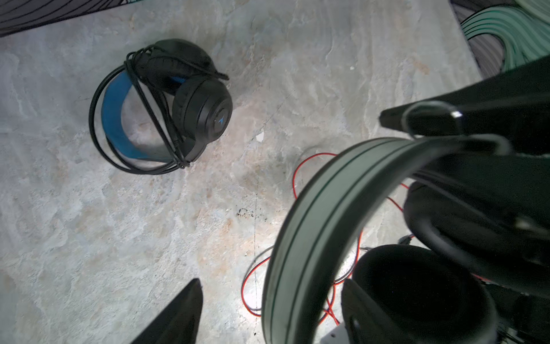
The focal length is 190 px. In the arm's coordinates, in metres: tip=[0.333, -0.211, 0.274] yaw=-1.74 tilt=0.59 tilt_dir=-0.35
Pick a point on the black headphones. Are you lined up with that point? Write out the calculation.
Black headphones: at (166, 104)
Spot straight below the gripper: (269, 288)
Gap right in the image ≈ -0.150 m
Gap up in the image ≈ 0.197 m
Image right, in the arm's axes = (cos(yaw), sin(yaw)) = (cos(-1.74), sin(-1.74)) = (-0.168, -0.986)
Image up, in the arm's axes = (-sin(yaw), cos(yaw)) = (0.986, -0.168)
Move = gap right * image right + gap up * image up = -0.150 * (-0.168, -0.986) + 0.197 * (0.986, -0.168) = (0.219, 0.115) m
Target = tip + move = (0.333, -0.211) + (0.219, 0.115) = (0.552, -0.096) m
Distance to move = sqrt(0.219^2 + 0.115^2) = 0.247 m
Lined up (within 0.02 m)? 0.247 >= 0.02, so no
